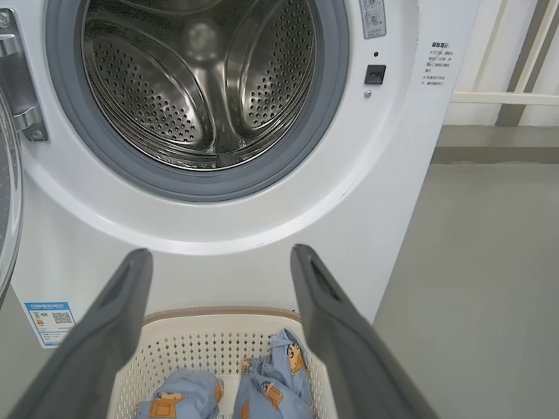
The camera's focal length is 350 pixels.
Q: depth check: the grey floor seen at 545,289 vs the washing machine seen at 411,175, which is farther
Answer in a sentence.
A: In terms of distance to the camera, between the grey floor seen at 545,289 and the washing machine seen at 411,175 the larger belongs to the grey floor.
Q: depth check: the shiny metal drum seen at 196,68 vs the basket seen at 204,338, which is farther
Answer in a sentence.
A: In terms of distance to the camera, between the shiny metal drum seen at 196,68 and the basket seen at 204,338 the larger belongs to the shiny metal drum.
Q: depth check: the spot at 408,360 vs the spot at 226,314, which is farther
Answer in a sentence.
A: In terms of distance to the camera, between the spot at 408,360 and the spot at 226,314 the larger belongs to the spot at 408,360.
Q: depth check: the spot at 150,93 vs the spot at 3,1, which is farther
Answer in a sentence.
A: In terms of distance to the camera, between the spot at 150,93 and the spot at 3,1 the larger belongs to the spot at 150,93.
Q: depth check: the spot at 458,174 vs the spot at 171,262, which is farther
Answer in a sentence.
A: In terms of distance to the camera, between the spot at 458,174 and the spot at 171,262 the larger belongs to the spot at 458,174.
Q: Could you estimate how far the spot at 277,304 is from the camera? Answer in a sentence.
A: The spot at 277,304 sits 22.2in from the camera.
